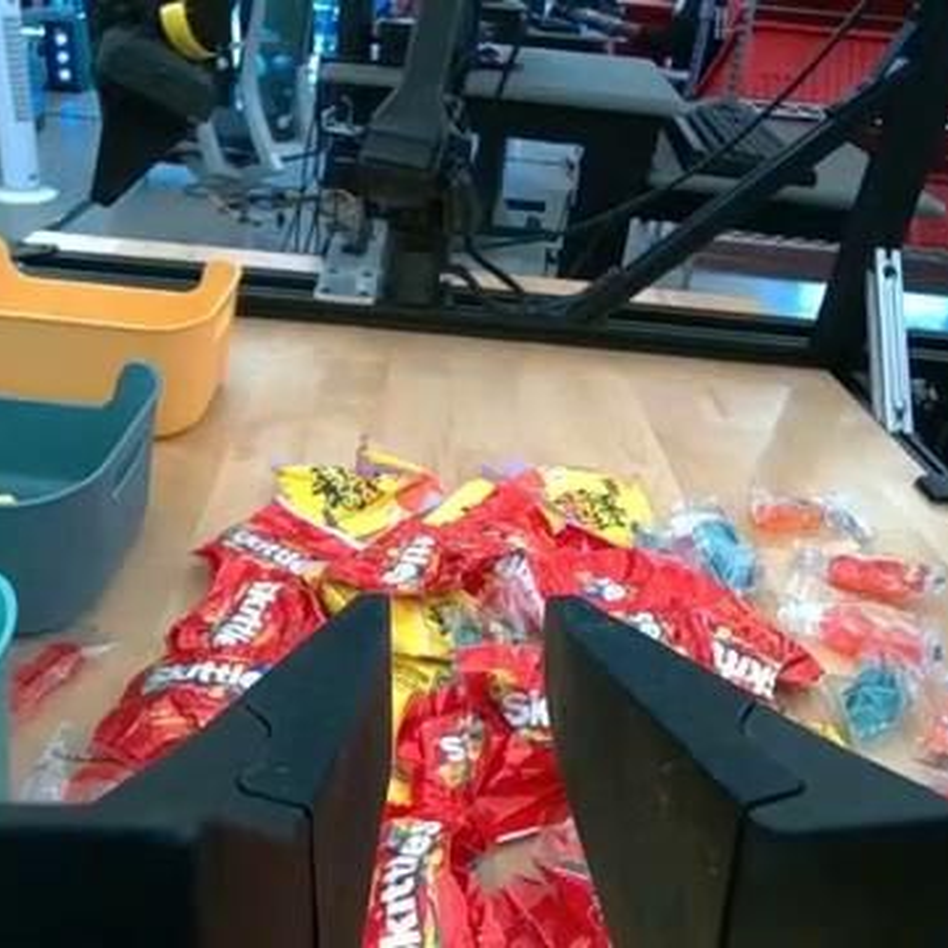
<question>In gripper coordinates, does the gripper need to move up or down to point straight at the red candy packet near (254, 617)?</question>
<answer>Down</answer>
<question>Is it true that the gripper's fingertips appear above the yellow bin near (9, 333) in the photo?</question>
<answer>Nope</answer>
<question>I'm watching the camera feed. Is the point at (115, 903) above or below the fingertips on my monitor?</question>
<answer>Below</answer>
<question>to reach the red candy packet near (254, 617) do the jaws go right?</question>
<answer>Nope</answer>
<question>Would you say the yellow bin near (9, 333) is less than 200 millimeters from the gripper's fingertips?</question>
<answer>Nope</answer>
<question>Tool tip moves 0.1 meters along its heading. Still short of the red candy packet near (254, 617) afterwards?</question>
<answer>Yep</answer>
